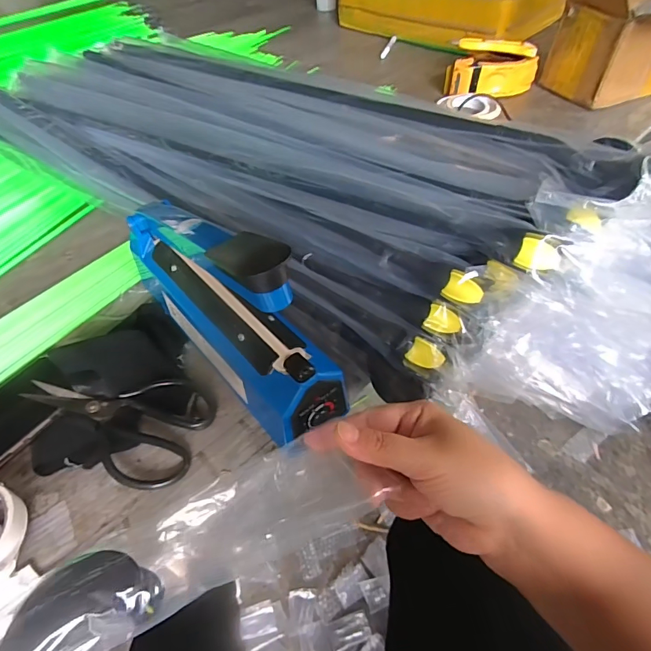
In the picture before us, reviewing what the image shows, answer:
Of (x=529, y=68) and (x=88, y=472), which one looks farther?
(x=529, y=68)

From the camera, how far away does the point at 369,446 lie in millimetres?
233

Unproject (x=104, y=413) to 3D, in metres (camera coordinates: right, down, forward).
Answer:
(-0.200, 0.080, 0.382)

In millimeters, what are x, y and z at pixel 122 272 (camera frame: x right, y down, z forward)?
(-241, -63, 499)

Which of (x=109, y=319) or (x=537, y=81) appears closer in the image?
(x=109, y=319)

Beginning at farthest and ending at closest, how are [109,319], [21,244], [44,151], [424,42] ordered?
1. [424,42]
2. [44,151]
3. [21,244]
4. [109,319]

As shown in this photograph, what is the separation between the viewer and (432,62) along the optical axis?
2.865ft

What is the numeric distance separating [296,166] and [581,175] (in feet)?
0.920

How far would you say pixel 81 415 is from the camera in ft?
1.252

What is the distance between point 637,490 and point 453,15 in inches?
45.53

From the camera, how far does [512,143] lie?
365 millimetres

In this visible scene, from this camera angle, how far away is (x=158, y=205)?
440mm

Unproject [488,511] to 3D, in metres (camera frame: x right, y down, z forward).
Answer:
(0.087, 0.100, 0.226)

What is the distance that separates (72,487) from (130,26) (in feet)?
3.888

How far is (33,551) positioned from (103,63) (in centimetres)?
75.5

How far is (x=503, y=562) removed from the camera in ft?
0.782

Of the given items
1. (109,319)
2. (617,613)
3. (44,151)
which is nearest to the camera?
(617,613)

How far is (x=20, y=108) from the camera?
66.6 cm

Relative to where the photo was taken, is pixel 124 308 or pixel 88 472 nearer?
pixel 88 472

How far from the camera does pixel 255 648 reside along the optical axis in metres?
0.872

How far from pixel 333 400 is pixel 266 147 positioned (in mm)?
311

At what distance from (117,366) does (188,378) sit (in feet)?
0.221

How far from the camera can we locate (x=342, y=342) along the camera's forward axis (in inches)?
16.16
